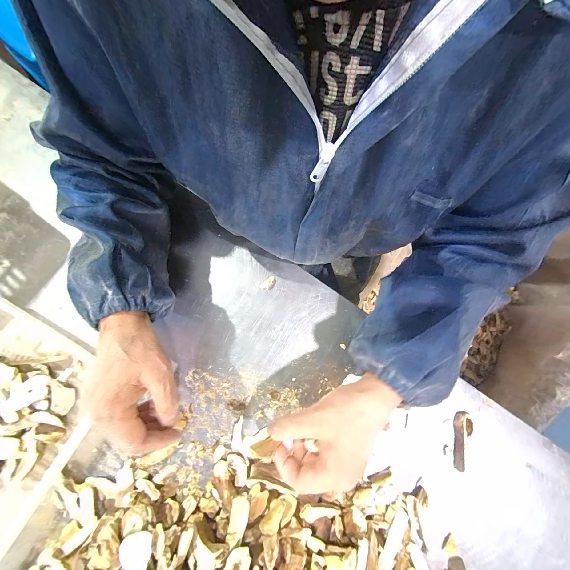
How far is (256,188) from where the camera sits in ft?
0.723

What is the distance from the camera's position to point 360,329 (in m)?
0.273

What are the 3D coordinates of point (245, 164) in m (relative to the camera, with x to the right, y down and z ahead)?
(-0.034, -0.102, 0.204)

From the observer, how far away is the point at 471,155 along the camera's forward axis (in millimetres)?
172

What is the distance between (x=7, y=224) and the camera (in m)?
0.344

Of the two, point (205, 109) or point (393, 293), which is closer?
point (205, 109)

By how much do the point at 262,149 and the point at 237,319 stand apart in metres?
0.211

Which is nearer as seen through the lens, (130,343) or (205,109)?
(205,109)

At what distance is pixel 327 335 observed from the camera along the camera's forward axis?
1.054 feet

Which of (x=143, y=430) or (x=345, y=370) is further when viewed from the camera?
(x=345, y=370)

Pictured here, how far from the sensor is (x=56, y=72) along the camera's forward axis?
0.192 m

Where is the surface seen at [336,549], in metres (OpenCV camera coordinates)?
(0.052, 0.265, 0.240)

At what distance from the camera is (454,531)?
0.884 feet

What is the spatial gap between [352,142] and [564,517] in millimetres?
472

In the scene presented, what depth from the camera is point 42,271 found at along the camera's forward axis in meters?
0.331

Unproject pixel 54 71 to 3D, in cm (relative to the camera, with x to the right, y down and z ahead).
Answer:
(-18.4, -17.0, 19.0)

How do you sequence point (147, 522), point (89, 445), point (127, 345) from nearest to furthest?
point (127, 345)
point (147, 522)
point (89, 445)

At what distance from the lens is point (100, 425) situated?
0.188 m

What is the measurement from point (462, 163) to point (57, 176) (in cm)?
38.2

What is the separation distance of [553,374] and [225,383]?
0.599 metres

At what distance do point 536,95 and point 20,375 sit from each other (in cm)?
52.1

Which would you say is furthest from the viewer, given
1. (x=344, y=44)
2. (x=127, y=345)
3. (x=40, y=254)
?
(x=40, y=254)

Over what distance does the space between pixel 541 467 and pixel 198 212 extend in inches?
21.72
